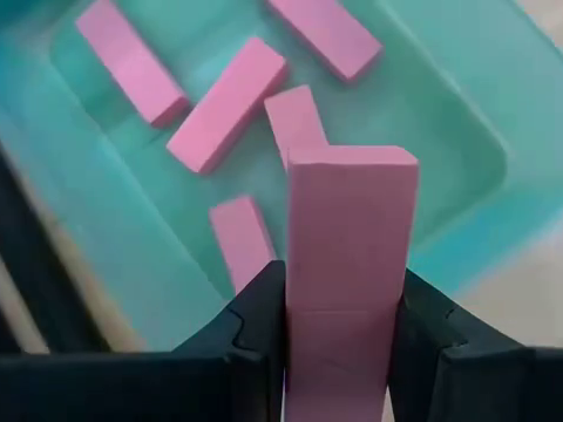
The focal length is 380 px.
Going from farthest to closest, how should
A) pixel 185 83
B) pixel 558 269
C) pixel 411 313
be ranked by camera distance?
pixel 185 83 > pixel 558 269 > pixel 411 313

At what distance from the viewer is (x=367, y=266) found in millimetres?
75

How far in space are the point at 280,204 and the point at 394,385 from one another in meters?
0.142

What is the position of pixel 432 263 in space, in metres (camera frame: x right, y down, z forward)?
(0.080, 0.028, 0.199)

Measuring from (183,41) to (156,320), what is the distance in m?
0.167

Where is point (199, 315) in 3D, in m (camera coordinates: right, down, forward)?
(-0.048, 0.062, 0.224)

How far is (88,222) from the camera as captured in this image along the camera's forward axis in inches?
9.41

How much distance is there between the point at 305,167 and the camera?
2.75 inches

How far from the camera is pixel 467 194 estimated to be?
0.639 feet

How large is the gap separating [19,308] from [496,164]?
0.299 meters

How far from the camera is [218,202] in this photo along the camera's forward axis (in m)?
0.222

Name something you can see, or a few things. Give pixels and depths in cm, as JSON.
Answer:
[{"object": "pink block", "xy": [350, 223], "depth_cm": 7.2}]

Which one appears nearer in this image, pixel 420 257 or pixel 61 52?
pixel 420 257

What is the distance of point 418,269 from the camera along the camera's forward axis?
20.1cm

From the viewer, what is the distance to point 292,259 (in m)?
0.075

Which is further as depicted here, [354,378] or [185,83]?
[185,83]

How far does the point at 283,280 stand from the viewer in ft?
0.296
